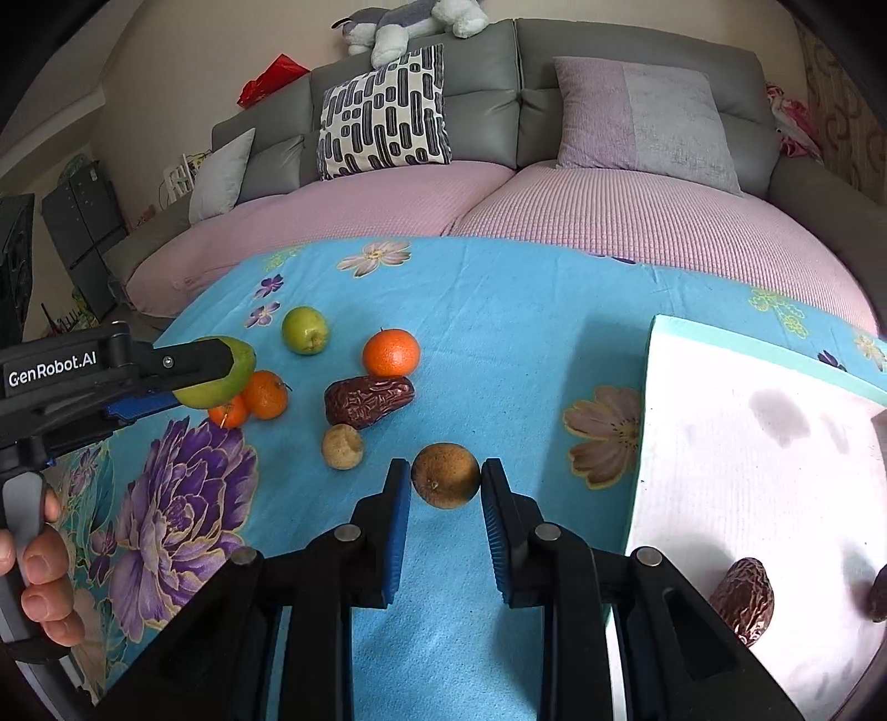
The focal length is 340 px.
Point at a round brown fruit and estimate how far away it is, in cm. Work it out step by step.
Pixel: (445, 483)
Opposite edges: (445, 442), (445, 509)
Span in pixels = 509 − 442 = 67 px
Real span ≈ 2.4 cm
Distance from the camera = focal length × real span ÷ span in pixels = 340 × 2.4 ÷ 67 = 12.2 cm
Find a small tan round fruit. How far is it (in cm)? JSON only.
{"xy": [342, 445], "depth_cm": 17.4}
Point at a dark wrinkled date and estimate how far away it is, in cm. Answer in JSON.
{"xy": [369, 401], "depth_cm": 19.3}
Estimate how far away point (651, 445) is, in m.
0.153
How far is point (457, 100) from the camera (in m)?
0.697
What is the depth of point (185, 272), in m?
0.728
